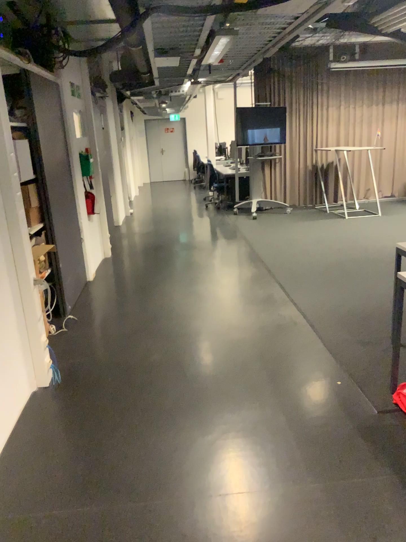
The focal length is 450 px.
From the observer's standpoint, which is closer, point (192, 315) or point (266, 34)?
point (266, 34)

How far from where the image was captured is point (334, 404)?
253 cm

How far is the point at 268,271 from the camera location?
4.93m

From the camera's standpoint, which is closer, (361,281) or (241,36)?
(241,36)

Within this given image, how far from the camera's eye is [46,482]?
82.0 inches

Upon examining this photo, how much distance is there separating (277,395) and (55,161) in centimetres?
273

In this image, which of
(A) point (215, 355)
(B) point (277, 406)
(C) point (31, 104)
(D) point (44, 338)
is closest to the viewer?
(B) point (277, 406)

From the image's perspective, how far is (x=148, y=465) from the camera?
2152 millimetres

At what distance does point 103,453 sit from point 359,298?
2676 mm

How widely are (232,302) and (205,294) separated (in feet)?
1.15

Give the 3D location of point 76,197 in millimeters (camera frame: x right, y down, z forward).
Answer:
(-1341, -724, 4801)

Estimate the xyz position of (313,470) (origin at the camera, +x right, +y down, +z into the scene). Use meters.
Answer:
(0.51, 0.94, 2.06)

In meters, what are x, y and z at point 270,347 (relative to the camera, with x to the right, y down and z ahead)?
(0.49, 0.59, 3.24)

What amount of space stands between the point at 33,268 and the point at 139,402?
1.16 m

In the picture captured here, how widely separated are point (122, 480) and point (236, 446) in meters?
0.57

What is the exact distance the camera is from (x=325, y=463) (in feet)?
6.87

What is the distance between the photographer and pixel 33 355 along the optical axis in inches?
109

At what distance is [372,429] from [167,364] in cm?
137

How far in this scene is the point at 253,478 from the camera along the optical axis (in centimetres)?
204

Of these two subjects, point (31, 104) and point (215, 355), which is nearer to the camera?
point (215, 355)

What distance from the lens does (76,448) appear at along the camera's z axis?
230 cm

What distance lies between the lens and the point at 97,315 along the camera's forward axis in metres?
3.97

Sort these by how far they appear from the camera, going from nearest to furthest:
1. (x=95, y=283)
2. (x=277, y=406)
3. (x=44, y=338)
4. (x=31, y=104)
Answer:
(x=277, y=406), (x=44, y=338), (x=31, y=104), (x=95, y=283)
